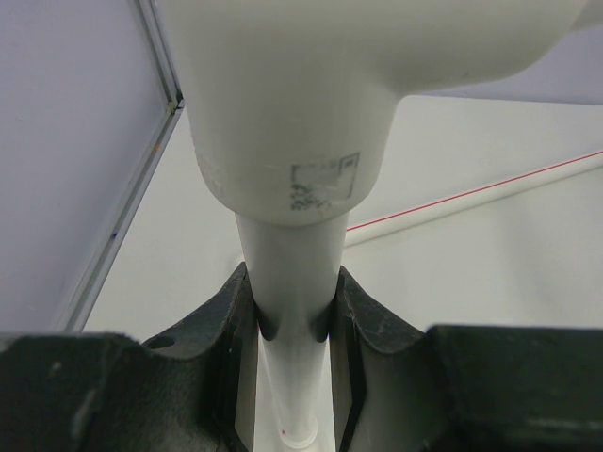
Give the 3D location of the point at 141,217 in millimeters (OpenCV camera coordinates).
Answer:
(-217, -14, 497)

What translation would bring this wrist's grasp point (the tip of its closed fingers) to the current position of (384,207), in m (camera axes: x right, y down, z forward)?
(0.115, -0.046, 0.353)

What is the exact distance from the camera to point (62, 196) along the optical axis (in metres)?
0.437

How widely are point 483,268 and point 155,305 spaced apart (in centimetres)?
39.0

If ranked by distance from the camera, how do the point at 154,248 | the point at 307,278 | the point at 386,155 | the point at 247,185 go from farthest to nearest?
the point at 386,155 > the point at 154,248 > the point at 307,278 > the point at 247,185

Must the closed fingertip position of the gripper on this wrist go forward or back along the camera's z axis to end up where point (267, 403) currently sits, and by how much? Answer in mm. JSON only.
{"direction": "forward", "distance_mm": 213}

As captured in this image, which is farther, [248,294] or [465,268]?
[465,268]

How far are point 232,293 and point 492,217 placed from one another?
471 mm

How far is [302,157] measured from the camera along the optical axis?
0.213ft

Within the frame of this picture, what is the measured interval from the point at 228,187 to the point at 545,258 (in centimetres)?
49.4

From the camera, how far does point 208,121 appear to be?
65 mm

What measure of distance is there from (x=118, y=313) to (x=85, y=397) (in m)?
0.438

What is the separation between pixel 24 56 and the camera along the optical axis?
0.367 m

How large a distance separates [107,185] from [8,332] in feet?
0.730

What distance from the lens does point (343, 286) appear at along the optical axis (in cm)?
11.4

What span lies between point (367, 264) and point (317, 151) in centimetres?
39.9

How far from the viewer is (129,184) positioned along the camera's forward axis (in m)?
0.558

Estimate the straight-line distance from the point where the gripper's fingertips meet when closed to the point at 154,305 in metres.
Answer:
0.328

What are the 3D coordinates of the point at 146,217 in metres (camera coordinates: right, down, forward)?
(-0.210, -0.014, 0.497)

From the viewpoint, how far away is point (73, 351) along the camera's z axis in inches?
1.31

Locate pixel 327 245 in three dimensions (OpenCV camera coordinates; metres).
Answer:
(0.006, 0.004, 0.092)

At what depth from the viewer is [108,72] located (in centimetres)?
49.8

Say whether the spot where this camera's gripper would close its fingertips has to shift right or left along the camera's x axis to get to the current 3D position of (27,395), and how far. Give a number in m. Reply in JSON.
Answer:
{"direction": "left", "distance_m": 0.020}

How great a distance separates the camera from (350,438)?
85 mm

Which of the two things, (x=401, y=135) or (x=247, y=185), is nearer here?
(x=247, y=185)

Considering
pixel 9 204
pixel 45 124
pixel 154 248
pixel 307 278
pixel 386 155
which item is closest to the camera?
pixel 307 278

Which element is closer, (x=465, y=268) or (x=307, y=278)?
(x=307, y=278)
